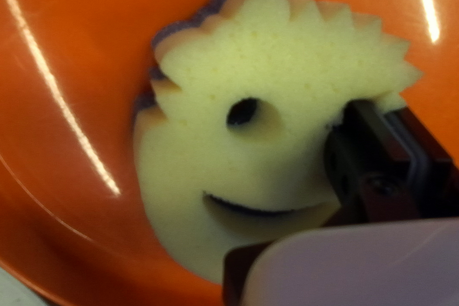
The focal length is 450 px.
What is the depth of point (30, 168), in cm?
18.2
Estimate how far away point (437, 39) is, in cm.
17.5
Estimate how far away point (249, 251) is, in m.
0.102
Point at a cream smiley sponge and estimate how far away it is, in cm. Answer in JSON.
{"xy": [275, 55], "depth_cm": 13.6}
